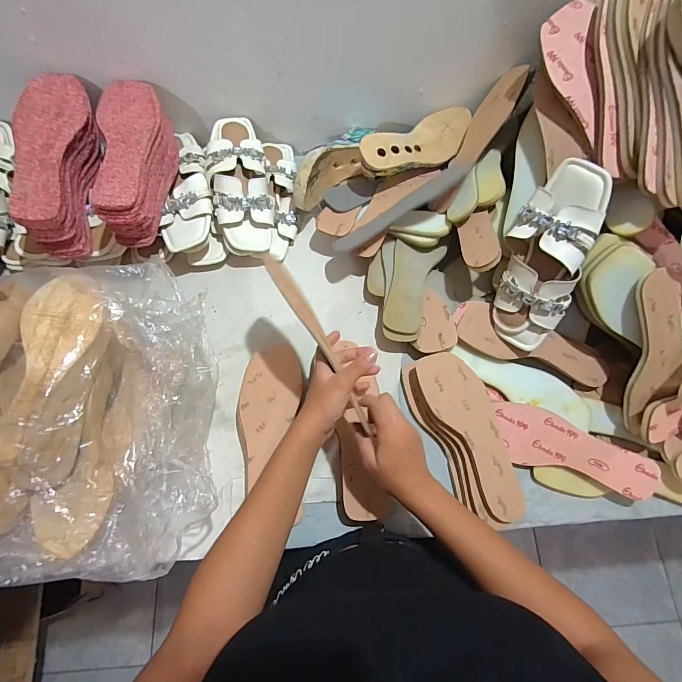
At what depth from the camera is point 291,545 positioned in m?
0.501

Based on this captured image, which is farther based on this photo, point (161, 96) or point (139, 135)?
point (161, 96)

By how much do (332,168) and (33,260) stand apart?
514mm

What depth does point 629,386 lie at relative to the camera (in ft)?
1.696

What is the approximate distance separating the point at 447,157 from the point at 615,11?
0.267 metres

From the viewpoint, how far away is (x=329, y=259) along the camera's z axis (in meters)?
0.652

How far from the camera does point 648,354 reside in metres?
0.493

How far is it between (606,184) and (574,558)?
4.057ft

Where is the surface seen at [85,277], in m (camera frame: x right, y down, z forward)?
(-0.289, -0.072, 0.415)

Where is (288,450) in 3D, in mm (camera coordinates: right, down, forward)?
(-54, 113, 378)

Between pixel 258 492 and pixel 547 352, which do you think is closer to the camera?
pixel 258 492

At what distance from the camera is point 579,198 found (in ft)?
1.581

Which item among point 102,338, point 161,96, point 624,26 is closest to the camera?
point 102,338

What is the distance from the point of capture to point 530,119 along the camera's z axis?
0.530 meters

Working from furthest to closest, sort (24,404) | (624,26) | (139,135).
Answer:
(139,135) → (624,26) → (24,404)

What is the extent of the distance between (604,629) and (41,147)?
0.859m

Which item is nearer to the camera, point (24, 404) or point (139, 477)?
point (24, 404)

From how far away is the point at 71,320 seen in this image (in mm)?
384

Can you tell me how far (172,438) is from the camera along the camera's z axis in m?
0.415

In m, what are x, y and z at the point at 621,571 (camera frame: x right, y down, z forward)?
(0.903, 0.742, 1.180)

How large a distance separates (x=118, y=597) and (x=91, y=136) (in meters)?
1.225

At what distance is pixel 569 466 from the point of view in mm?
524

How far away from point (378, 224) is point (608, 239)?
12.48 inches
